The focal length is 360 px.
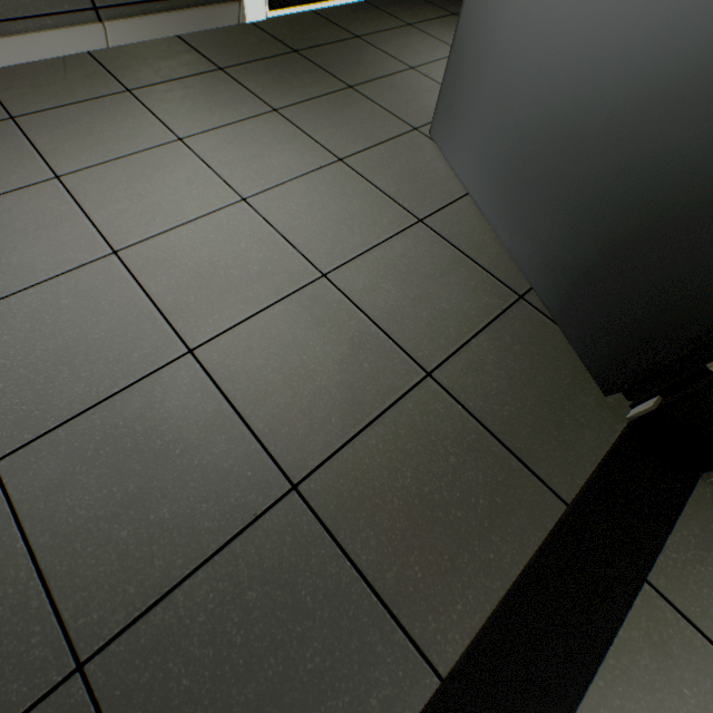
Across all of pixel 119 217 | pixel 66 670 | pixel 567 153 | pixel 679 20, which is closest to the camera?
pixel 66 670

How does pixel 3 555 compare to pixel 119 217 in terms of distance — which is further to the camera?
pixel 119 217

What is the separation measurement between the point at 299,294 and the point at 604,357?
3.11 ft

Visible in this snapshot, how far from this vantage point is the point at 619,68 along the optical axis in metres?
0.85

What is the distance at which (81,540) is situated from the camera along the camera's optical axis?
780 millimetres

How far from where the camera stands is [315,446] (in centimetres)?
94

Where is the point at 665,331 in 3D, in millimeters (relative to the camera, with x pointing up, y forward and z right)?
(61, 865, 750)

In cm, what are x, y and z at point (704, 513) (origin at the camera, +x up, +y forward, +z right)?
(-41, 94, 92)

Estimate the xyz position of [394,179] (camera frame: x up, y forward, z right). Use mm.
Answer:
(779, 1572, 170)

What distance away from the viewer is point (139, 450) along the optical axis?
89 centimetres

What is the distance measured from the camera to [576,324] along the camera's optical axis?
1111mm

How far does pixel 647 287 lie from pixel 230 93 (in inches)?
79.9

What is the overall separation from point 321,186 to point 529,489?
1.34 metres

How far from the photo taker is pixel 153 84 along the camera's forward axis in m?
1.79

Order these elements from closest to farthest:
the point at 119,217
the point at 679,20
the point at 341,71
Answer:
the point at 679,20, the point at 119,217, the point at 341,71

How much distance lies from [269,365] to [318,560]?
523mm

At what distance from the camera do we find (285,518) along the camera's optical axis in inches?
33.1

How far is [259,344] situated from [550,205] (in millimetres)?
1008

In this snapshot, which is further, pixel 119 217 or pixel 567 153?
pixel 119 217

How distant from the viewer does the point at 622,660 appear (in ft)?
2.51

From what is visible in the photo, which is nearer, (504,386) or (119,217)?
(504,386)

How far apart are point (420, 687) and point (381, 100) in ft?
7.81

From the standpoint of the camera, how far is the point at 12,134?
148cm
